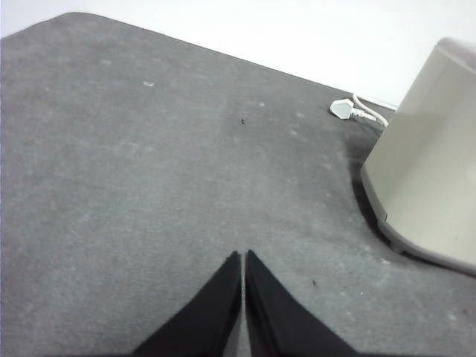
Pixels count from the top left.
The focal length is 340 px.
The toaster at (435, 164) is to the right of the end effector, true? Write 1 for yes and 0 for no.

1

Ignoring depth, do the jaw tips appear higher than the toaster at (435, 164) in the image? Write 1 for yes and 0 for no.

0

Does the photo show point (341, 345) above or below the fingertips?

below

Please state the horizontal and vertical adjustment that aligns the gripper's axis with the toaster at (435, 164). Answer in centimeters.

right by 16.5 centimeters, then down by 2.1 centimeters

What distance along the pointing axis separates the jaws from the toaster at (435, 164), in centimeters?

17.5 centimeters

